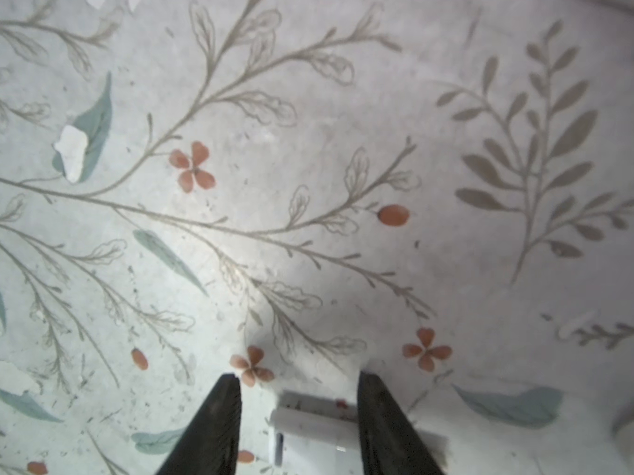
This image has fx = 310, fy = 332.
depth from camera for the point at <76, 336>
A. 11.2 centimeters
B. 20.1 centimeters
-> A
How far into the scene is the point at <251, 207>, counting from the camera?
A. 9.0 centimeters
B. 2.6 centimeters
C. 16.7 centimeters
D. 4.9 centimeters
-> A
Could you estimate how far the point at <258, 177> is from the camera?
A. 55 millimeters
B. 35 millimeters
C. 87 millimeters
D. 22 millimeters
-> C
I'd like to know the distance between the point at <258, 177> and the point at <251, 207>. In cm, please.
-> 0.8 centimeters
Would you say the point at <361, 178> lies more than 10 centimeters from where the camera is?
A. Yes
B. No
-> B
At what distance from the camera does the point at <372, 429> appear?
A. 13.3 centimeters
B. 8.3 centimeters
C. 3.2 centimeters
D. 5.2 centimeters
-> B
